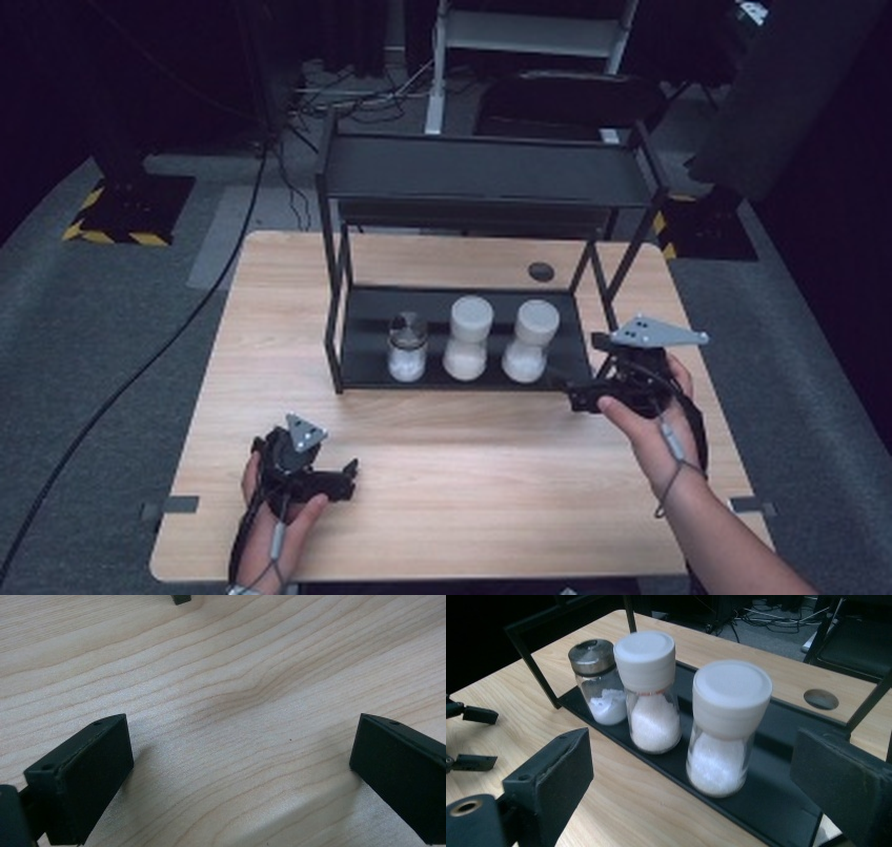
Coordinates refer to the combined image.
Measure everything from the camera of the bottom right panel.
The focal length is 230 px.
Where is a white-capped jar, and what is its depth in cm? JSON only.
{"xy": [650, 691], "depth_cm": 20.7}
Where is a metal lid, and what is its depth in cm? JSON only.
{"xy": [591, 657], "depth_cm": 24.5}
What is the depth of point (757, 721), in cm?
16.5
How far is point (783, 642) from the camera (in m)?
1.744
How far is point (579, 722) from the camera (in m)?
0.338
